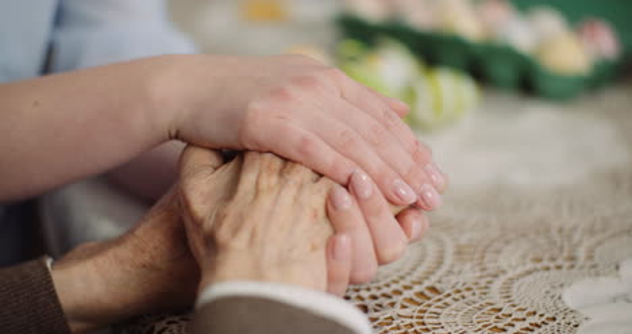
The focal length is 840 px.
- How far does the camera sit from the pale yellow blurred object at 565,54, in cm? A rough figure will do. Format: JSON
- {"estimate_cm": 74}
- Work out how far the spot at pixel 187,93 is from the camera's viewpoint. [cm] A rough figure will do. Format: JSON
- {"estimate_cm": 40}
- How much distance separates the camera from the spot at pixel 41,154, in cm? A rough figure will do. Format: JSON
- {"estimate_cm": 41}
- Find the distance between the spot at pixel 187,93 and the pale yellow blurred object at 565,54. [cm] A rough figure will do. Format: JSON
- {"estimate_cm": 45}
- Which of these two is further from the camera: the spot at pixel 197,207, the spot at pixel 428,88? Format: JSON
- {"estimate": "spot at pixel 428,88"}
